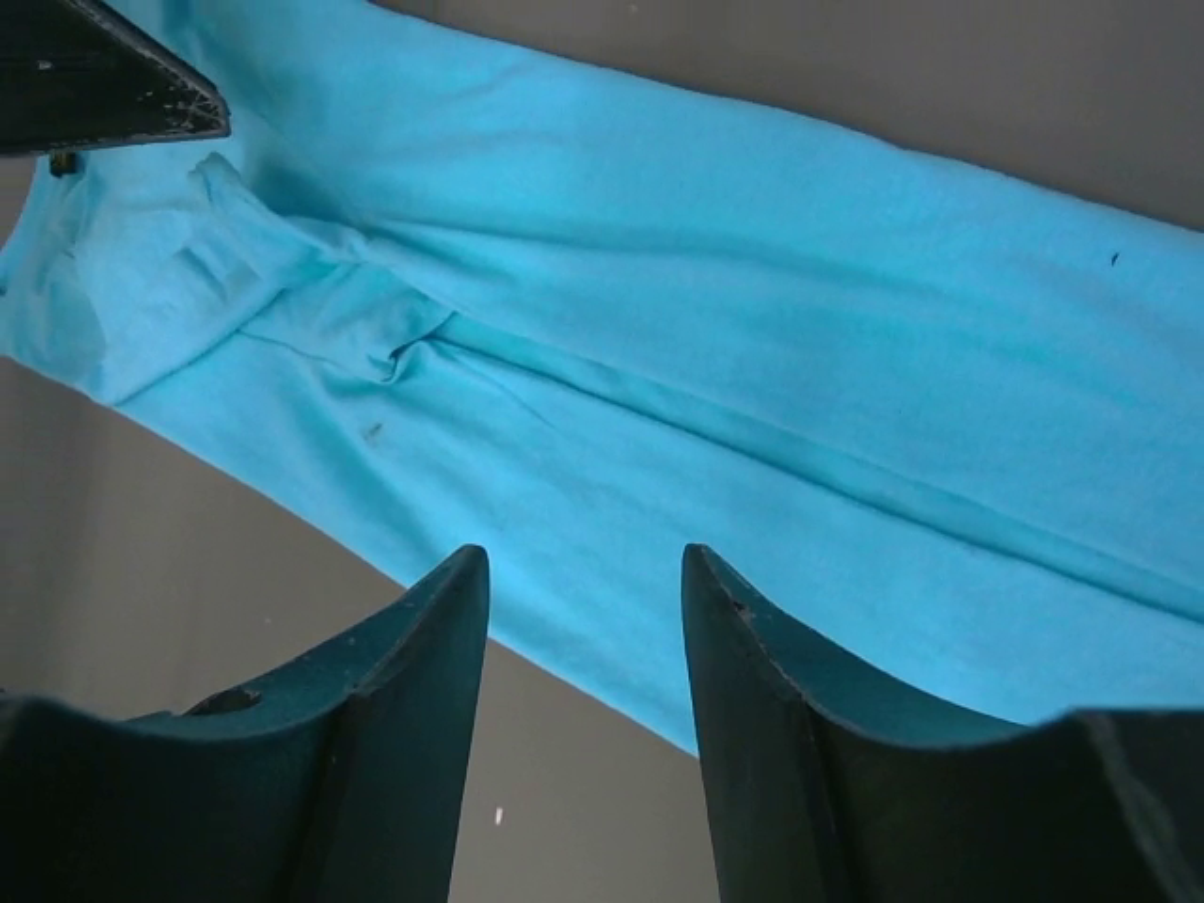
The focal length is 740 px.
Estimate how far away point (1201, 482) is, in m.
0.20
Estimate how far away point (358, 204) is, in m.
0.29
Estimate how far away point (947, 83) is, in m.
0.21
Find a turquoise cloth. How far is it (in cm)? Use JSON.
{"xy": [574, 318], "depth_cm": 26.3}
